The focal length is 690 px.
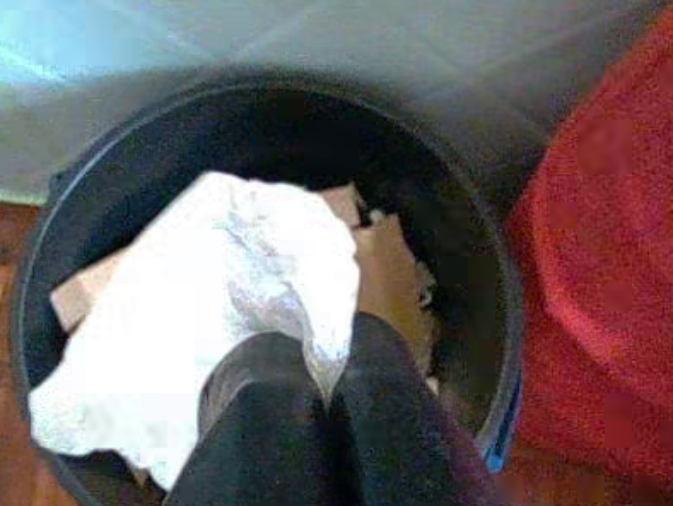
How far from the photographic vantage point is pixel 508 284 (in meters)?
0.41

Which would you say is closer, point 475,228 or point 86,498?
point 86,498

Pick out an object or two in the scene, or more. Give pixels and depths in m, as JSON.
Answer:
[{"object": "crumpled white paper wad", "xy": [205, 311], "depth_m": 0.113}, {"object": "round black bin", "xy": [65, 226], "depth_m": 0.430}]

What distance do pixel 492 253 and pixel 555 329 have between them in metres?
0.06

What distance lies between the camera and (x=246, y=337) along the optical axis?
95 millimetres

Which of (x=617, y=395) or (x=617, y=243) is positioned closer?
(x=617, y=243)

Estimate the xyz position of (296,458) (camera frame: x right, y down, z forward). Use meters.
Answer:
(-0.004, 0.019, 0.062)

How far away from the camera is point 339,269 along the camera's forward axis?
0.09 meters

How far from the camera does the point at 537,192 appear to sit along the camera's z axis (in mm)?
394

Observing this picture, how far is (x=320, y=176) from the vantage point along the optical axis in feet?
1.65

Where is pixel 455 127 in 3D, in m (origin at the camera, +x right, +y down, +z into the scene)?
(0.082, -0.087, 0.495)

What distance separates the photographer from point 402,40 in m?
0.40

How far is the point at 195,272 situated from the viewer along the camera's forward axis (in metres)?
0.11

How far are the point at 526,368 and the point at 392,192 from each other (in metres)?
0.16

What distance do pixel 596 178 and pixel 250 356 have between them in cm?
28.0

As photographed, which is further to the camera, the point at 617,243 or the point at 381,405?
the point at 617,243

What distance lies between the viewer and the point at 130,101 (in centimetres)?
48.8

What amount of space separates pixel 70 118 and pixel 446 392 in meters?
0.34
